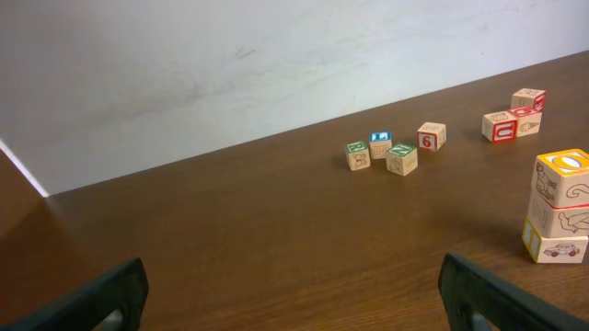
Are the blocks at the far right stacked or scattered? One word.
Stacked
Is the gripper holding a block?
No, it's empty.
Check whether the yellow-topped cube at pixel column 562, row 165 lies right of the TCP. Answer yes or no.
yes
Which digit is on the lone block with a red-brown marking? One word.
Six
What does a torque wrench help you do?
It helps you tighten a bolt or nut to a set torque.
